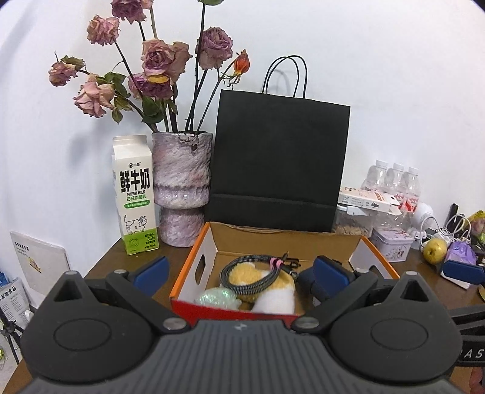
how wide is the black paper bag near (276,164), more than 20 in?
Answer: Nope
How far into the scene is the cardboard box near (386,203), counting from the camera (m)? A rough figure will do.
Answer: 0.40 m
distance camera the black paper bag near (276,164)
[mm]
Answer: 417 mm
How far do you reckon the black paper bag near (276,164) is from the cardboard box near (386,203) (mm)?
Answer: 247 mm
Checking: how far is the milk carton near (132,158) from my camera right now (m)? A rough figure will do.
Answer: 0.37 m
